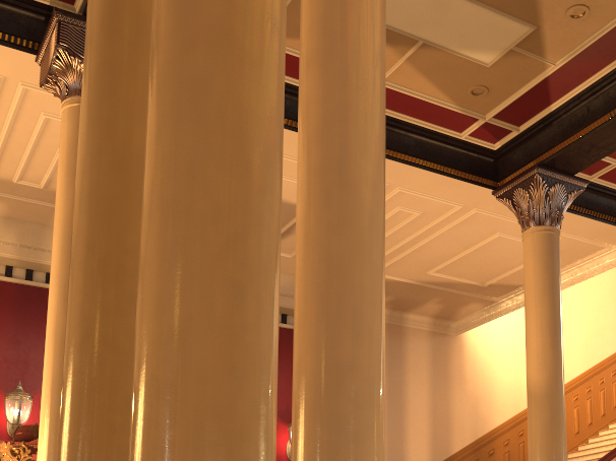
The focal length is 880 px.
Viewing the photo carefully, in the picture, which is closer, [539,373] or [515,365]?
[539,373]

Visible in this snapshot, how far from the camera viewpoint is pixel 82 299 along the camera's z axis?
115 inches

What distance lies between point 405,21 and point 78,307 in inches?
190

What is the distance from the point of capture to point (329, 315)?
3260mm

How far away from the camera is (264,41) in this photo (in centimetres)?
243

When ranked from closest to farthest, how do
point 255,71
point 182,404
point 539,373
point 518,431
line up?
point 182,404
point 255,71
point 539,373
point 518,431

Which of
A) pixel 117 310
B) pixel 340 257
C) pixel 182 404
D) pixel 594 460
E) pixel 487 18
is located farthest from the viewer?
pixel 594 460

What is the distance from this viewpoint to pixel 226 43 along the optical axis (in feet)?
7.78

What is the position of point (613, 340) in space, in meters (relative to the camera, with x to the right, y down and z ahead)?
(5.57, 1.92, 15.75)

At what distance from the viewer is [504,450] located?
13.8m

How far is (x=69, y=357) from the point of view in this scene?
287 cm

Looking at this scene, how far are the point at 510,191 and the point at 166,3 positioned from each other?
670cm

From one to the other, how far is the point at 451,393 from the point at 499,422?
103 cm

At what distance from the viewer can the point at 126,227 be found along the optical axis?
298 cm

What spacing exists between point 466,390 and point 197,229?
1224cm

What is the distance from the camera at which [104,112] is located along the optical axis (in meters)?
3.15

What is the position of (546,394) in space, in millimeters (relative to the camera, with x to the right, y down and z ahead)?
(2177, 1447, 7817)

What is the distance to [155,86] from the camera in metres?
2.40

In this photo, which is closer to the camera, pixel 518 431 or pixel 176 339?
pixel 176 339

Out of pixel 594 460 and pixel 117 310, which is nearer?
pixel 117 310

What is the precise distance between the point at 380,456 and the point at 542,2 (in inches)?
186

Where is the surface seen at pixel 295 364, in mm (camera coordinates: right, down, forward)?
(-47, 491, 3303)

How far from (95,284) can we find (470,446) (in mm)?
11492
